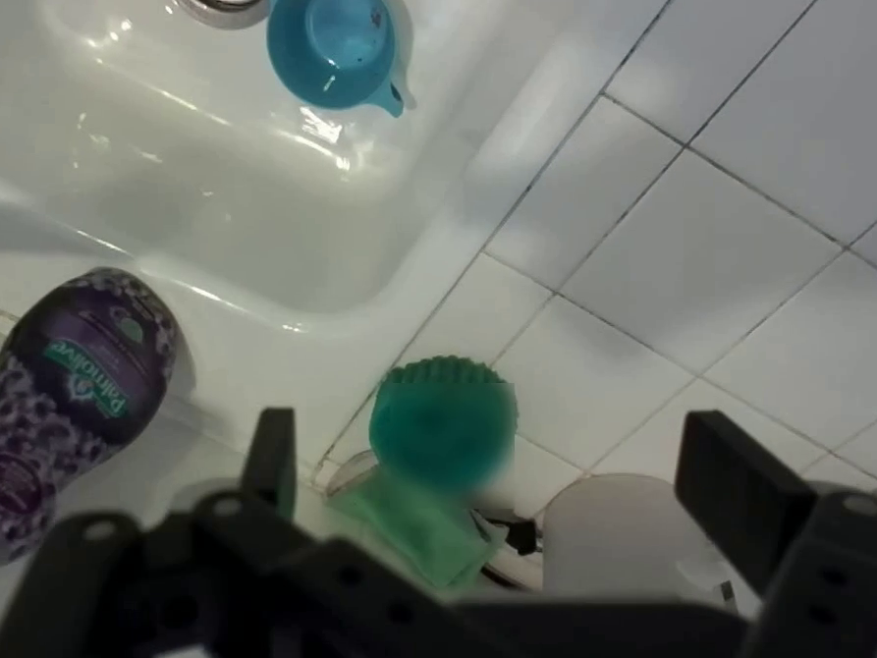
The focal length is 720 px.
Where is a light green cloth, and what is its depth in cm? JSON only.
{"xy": [420, 520], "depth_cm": 54.9}
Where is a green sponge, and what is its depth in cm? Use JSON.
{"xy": [443, 413], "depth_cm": 47.0}
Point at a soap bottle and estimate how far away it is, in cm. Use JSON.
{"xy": [81, 377], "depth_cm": 43.2}
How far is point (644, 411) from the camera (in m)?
0.489
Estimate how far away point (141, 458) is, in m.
0.537
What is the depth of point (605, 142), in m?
0.393
